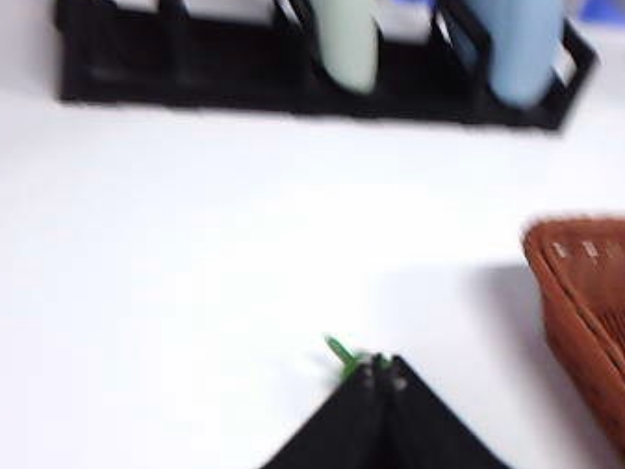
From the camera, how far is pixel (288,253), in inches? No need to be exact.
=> The camera is 20 inches from pixel (288,253).
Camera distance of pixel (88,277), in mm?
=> Estimated at 451 millimeters.
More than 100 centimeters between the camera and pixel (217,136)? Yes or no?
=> no
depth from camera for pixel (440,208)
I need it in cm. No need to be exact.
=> I'd say 57 centimeters.
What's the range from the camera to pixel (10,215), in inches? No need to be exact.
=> I'd say 19 inches.
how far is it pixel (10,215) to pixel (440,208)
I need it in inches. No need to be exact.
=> Roughly 11 inches.
